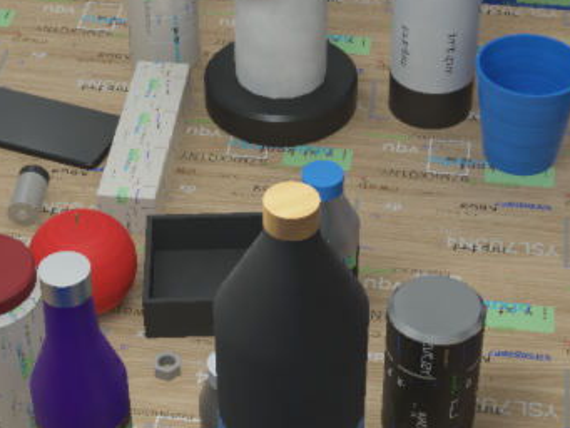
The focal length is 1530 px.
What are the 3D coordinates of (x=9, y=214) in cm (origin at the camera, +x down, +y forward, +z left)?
(0.1, 125.8, 22.5)

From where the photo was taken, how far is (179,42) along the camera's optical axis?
139.9 centimetres

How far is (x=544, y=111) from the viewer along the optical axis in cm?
125.6

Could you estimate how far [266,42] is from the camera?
130.5cm

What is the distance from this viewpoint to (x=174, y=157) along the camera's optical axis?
1.318m

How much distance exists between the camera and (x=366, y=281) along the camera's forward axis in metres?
1.215

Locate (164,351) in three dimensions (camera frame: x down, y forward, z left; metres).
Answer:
(0.103, 1.143, 0.089)

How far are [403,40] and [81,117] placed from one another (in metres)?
0.294

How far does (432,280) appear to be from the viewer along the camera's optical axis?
1.038 meters

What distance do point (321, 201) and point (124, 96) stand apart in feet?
1.244

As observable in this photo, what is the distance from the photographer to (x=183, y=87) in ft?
4.409

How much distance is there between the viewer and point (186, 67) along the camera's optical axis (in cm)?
136.7

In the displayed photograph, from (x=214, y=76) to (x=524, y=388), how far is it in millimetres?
421
